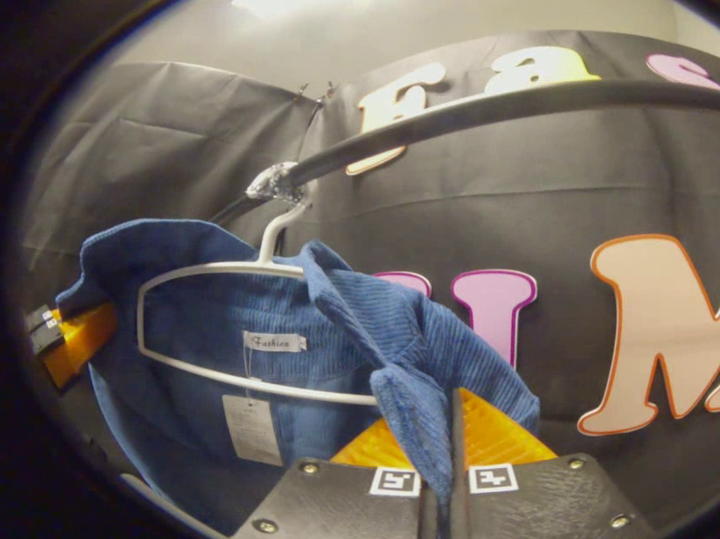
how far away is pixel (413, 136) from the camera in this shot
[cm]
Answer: Around 12.9 centimetres
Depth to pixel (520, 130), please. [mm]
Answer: Around 343 millimetres
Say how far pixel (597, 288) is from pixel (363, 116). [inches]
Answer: Around 27.3 inches
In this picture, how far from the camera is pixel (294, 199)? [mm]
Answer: Around 202 millimetres
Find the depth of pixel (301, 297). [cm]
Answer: Around 20.4 centimetres
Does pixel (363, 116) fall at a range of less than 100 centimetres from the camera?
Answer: Yes
